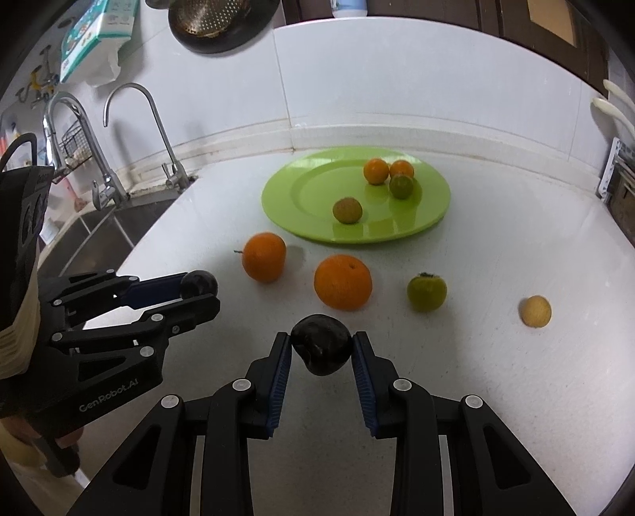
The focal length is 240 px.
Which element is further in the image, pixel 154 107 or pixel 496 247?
pixel 154 107

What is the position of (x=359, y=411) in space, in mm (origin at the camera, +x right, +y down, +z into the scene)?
(23, 83, 129)

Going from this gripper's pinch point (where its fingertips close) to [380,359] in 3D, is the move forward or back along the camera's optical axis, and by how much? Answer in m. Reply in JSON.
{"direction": "back", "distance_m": 0.037}

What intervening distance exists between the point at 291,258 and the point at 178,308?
0.119 meters

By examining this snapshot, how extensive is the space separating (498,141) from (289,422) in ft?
1.622

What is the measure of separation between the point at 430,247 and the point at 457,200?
10.3 centimetres

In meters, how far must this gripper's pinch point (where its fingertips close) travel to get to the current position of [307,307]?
0.057

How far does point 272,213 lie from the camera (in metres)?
0.242

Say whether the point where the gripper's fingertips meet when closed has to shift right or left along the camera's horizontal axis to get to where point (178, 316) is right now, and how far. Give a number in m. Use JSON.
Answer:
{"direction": "left", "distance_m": 0.081}

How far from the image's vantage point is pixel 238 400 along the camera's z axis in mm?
67

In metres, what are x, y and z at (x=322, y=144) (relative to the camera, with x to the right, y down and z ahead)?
(0.003, -0.229, 0.395)

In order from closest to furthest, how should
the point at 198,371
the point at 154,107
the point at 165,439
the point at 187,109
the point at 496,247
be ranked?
the point at 165,439
the point at 198,371
the point at 496,247
the point at 154,107
the point at 187,109

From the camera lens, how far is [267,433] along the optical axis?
0.062 m

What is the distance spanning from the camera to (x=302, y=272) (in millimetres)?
208

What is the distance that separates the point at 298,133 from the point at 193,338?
0.374 meters

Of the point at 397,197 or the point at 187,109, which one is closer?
the point at 397,197

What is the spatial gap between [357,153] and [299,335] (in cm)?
30.3

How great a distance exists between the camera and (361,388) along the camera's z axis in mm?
86

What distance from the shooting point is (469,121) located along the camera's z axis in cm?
30.4

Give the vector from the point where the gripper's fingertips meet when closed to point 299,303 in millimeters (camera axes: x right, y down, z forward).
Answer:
(-17, -13, 58)

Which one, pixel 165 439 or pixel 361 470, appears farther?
pixel 361 470

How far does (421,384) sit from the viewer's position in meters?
0.133

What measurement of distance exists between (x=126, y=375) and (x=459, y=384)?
0.584ft

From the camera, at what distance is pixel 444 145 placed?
0.342 meters

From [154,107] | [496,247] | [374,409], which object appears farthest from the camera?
[154,107]

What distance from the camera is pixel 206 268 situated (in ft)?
0.748

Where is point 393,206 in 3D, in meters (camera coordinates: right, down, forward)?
(0.078, -0.072, 0.248)
